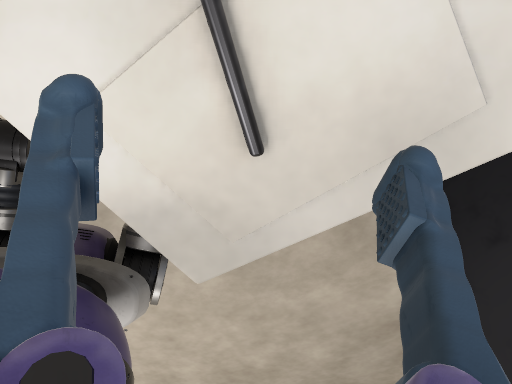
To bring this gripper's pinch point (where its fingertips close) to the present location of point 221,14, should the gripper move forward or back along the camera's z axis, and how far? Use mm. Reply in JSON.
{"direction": "forward", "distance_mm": 142}

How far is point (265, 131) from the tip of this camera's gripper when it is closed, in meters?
0.22

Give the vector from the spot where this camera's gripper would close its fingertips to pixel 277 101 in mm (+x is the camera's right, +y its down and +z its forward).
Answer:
(21, -65, 201)

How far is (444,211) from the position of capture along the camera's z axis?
4.51 inches

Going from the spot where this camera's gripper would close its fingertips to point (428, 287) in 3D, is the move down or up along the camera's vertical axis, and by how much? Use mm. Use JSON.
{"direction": "down", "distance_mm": 39}

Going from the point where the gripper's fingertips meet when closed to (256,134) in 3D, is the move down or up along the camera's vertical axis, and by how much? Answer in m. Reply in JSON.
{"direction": "up", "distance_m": 0.036}

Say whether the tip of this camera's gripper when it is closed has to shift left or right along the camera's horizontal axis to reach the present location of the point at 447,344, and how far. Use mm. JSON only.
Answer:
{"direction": "right", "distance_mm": 41}

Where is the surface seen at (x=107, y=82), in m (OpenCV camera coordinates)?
(-0.128, -0.095, 0.324)

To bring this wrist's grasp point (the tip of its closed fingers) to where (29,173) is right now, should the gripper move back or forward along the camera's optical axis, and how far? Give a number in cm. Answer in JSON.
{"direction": "back", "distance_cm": 5.0}

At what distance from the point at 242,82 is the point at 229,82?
0.01 meters

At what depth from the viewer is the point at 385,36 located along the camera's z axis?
30.3 centimetres

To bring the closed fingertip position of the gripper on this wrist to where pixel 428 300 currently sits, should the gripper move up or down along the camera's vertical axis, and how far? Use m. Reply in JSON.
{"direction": "down", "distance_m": 0.042}

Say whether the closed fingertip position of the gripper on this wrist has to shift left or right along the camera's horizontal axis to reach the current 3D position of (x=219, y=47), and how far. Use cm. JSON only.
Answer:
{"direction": "left", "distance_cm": 2.7}

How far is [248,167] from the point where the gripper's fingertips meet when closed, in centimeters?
24.6

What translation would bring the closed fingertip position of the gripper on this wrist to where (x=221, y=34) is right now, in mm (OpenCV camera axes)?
(-25, -103, 150)

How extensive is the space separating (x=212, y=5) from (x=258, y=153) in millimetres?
132

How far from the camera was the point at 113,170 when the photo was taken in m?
0.38

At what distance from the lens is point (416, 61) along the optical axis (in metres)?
0.32

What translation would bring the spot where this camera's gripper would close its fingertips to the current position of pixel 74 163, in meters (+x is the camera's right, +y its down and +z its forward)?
(-0.042, 0.010, -0.044)
